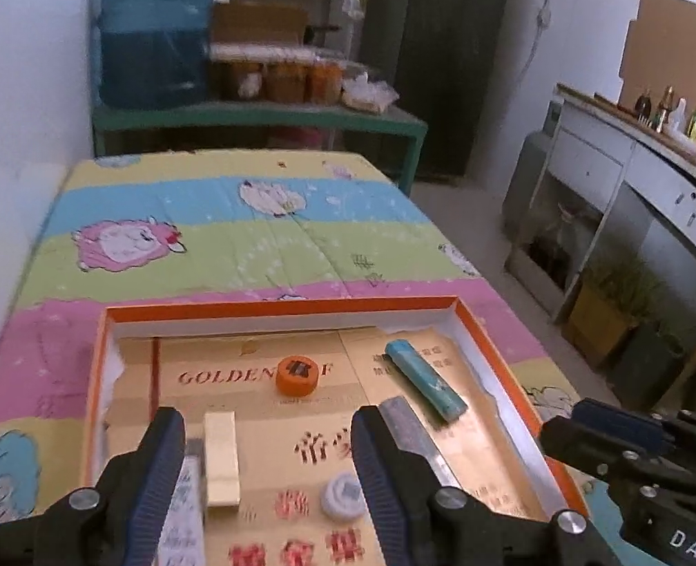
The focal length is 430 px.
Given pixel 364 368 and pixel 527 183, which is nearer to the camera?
pixel 364 368

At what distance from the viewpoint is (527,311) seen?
1447mm

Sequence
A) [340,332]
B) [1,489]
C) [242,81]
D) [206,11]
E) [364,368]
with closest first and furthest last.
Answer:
[1,489] → [364,368] → [340,332] → [206,11] → [242,81]

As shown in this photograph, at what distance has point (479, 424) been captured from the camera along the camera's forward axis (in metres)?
0.304

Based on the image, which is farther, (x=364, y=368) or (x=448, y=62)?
(x=448, y=62)

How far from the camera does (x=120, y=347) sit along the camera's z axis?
0.285m

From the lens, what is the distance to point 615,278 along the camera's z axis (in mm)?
1242

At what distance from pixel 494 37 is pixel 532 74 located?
0.885 feet

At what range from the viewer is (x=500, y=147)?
218.9 centimetres

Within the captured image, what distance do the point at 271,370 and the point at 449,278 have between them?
0.250m

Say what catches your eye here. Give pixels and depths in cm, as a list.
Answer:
- orange tray (497, 370): 32.7 cm

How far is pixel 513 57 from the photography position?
1.967 m

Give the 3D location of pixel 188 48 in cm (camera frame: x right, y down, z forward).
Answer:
(-33.0, -53.3, 79.6)

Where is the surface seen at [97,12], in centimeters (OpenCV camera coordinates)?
(-49.9, -60.1, 65.5)

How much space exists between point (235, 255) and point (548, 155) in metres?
1.358

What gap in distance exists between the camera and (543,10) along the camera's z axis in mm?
1707

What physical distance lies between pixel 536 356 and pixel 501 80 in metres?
2.183

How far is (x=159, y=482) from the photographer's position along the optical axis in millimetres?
87
